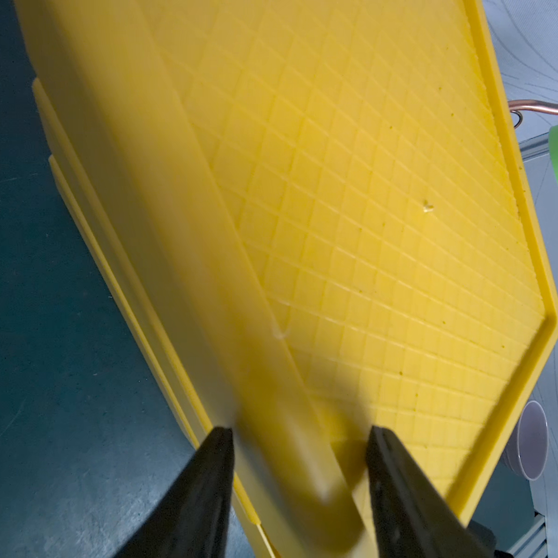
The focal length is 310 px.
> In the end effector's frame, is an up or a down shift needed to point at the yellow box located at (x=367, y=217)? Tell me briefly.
The gripper should go up.
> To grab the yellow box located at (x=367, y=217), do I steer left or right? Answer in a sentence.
Measured against the claw, the yellow box located at (x=367, y=217) lies right.
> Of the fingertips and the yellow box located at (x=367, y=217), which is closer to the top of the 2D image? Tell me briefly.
The yellow box located at (x=367, y=217) is closer to the top edge than the fingertips.
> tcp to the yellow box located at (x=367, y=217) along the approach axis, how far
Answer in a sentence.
Only counting the approach direction, the yellow box located at (x=367, y=217) is forward of the fingertip plane by 0.034 metres.
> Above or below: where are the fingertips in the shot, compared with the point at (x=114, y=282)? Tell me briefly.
In the shot, the fingertips are below the point at (x=114, y=282).
